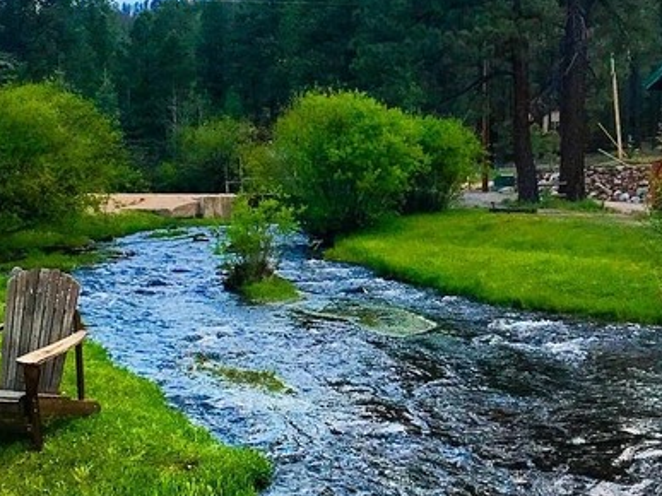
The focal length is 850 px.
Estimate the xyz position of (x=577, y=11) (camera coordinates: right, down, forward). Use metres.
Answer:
(7.83, -7.53, 26.56)

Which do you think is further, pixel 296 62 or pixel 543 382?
pixel 296 62

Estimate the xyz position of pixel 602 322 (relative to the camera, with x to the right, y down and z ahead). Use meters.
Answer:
(4.26, 1.16, 13.40)

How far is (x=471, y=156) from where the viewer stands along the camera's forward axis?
2732 centimetres

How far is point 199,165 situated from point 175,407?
36.3 m

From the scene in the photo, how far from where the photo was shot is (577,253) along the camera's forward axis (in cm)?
1826

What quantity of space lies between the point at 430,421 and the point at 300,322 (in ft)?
16.9

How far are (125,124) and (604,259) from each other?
41277mm

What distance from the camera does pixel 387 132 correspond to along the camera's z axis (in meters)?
23.8

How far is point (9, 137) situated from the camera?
21484 mm

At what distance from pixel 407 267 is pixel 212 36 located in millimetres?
48390

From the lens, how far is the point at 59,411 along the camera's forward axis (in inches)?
286

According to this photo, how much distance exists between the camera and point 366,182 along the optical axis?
76.4 ft

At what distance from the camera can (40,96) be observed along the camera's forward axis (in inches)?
950

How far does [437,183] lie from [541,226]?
612 centimetres

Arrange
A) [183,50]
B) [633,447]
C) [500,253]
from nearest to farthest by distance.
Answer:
[633,447]
[500,253]
[183,50]

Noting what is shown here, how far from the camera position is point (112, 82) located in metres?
52.0

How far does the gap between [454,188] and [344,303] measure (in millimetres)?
12974

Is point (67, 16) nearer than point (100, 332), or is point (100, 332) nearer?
point (100, 332)

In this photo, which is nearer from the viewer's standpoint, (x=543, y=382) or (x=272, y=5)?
(x=543, y=382)

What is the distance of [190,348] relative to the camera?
471 inches

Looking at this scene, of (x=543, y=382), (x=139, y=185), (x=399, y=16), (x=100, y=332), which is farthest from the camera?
(x=139, y=185)

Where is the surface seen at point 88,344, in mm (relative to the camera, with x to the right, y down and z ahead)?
(-3217, 1273, 11277)
